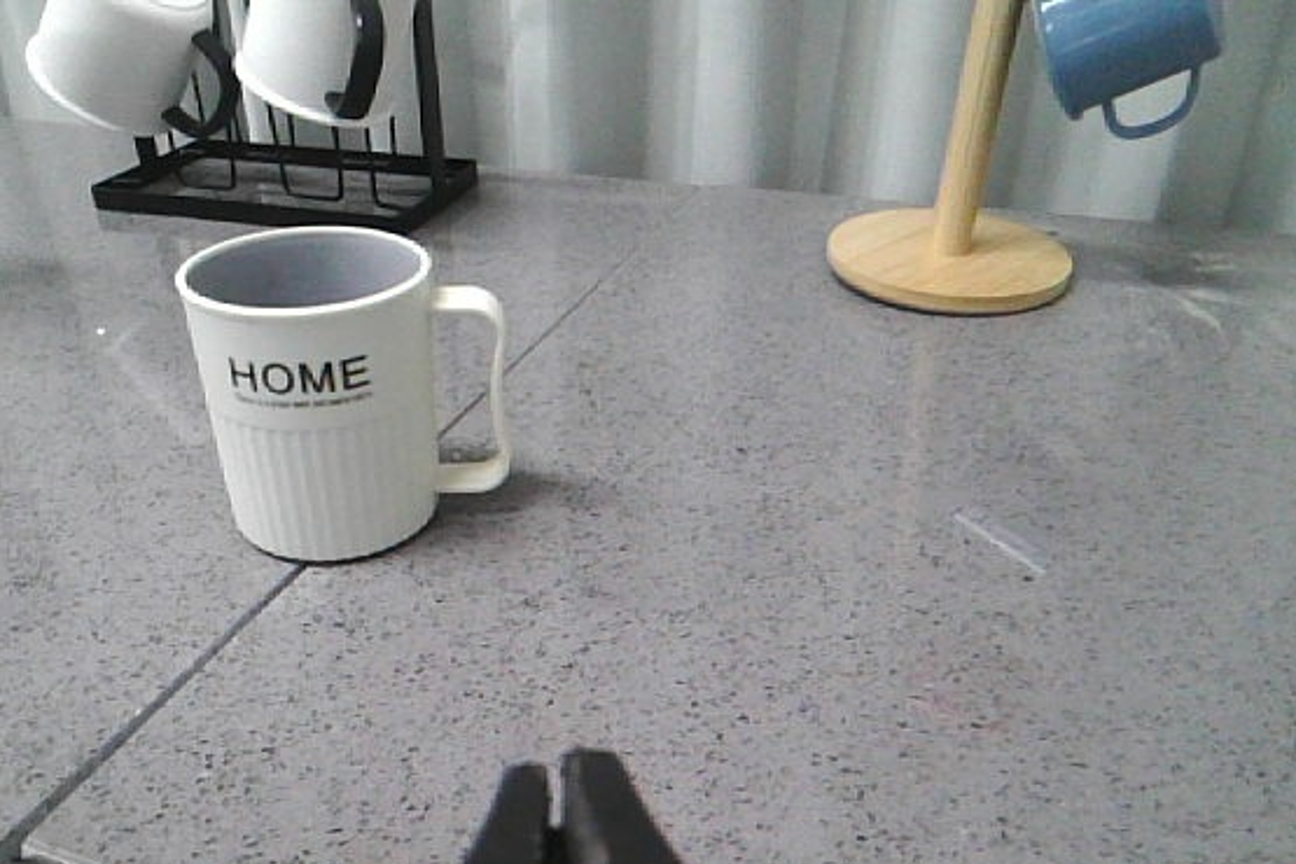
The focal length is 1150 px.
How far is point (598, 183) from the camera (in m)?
0.786
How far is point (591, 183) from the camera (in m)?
0.787
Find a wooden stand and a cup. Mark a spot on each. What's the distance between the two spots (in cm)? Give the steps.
Wooden stand: at (951, 258), depth ≈ 61.5 cm
Cup: at (309, 321), depth ≈ 35.2 cm
Difference in the image plane ≈ 29.8 cm
Depth difference = 61.5 - 35.2 = 26.3 cm
Distance = √(difference in the image plane² + depth difference²) = √(29.8² + 26.3²) = 39.7 cm
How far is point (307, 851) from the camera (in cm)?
29.6
